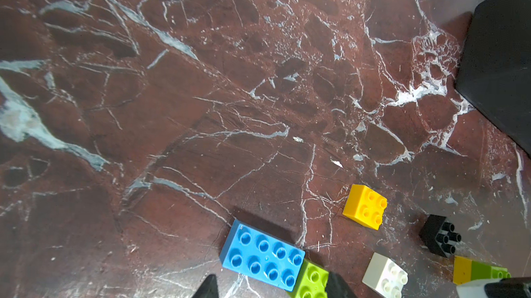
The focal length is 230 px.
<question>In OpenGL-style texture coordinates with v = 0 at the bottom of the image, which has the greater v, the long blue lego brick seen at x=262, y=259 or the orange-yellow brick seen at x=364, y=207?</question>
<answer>the orange-yellow brick</answer>
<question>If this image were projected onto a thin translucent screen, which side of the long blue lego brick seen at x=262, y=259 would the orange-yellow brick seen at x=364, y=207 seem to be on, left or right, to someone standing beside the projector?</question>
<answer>right</answer>
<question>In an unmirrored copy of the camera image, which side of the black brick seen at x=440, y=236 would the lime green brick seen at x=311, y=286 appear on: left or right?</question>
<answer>left</answer>
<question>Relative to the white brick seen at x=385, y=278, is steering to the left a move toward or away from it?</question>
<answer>away from</answer>
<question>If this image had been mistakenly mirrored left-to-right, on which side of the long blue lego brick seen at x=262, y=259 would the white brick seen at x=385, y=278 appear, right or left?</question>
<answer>left</answer>
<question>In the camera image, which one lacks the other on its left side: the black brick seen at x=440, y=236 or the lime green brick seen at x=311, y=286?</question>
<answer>the lime green brick</answer>
